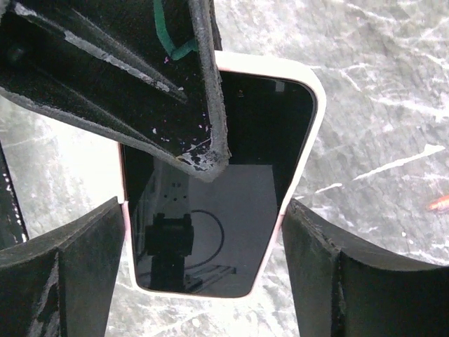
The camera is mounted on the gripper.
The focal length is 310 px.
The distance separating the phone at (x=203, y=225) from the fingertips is 0.01 meters.
